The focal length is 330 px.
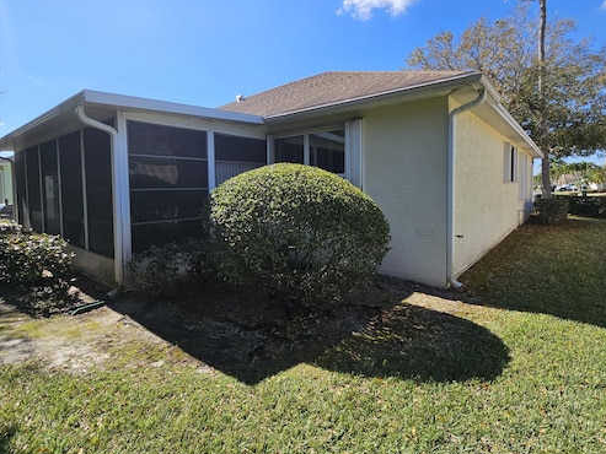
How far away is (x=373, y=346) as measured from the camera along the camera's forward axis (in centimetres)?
382

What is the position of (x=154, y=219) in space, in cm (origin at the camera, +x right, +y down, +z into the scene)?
(-261, -16, 584)

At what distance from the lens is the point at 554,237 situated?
35.9 feet

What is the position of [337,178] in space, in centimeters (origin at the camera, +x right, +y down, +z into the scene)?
(48, -69, 458)

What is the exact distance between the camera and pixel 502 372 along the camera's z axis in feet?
10.7

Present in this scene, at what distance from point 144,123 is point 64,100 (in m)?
1.12

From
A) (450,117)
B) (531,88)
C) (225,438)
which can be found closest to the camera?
(225,438)

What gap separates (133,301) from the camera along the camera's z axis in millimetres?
5325

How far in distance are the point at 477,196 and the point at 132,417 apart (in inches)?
285

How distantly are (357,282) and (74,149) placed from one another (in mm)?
6327

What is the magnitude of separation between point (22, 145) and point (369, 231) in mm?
10475

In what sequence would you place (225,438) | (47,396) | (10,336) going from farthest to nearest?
(10,336)
(47,396)
(225,438)

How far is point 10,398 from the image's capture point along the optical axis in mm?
2921

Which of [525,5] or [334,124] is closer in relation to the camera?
[334,124]

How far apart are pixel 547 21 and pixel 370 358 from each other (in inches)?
898

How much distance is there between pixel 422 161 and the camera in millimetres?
5678

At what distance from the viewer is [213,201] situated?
16.2 feet

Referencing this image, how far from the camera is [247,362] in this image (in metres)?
3.53

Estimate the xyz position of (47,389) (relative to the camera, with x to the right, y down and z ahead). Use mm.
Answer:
(-2243, 1414, 3037)

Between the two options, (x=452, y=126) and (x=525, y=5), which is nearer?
(x=452, y=126)

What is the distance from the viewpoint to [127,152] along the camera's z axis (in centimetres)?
535

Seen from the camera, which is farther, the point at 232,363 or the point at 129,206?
the point at 129,206

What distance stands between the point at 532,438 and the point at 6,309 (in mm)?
6564
